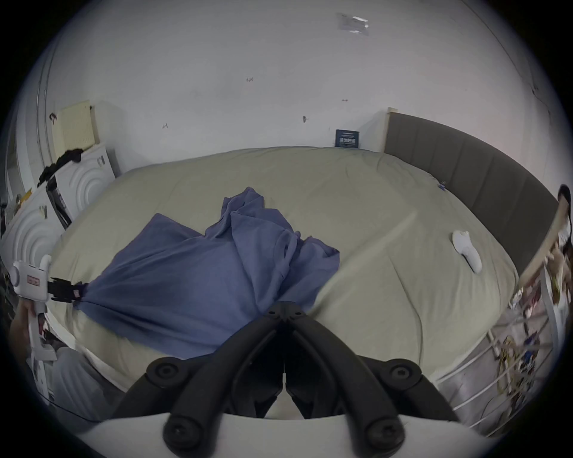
Query: State how much farther from the camera pixel (x=236, y=195) is than pixel (x=222, y=253).
A. 0.158 metres B. 0.249 metres
Result: A
Query: Which is the more distant of pixel (x=167, y=211) and pixel (x=235, y=165)?
A. pixel (x=167, y=211) B. pixel (x=235, y=165)
Result: B
Query: Work out how far pixel (x=413, y=178) is from the camera's viewpoint.
A. 2.151 metres B. 1.127 metres C. 4.107 metres D. 0.590 metres
Result: D
Query: Farther one, pixel (x=236, y=213) or pixel (x=292, y=129)?
A. pixel (x=292, y=129) B. pixel (x=236, y=213)
Result: A
Query: Tell me the distance between pixel (x=167, y=211) and pixel (x=235, y=165).
A. 0.382 metres B. 1.630 metres C. 0.619 metres D. 1.005 metres
Result: A
Query: Distance, pixel (x=236, y=213) to pixel (x=236, y=195)?
A. 0.130 metres B. 0.043 metres C. 0.075 metres
Result: A
Query: how far away is pixel (x=413, y=178) from pixel (x=222, y=253)
A. 0.784 metres B. 0.301 metres C. 0.486 metres D. 1.266 metres
Result: A
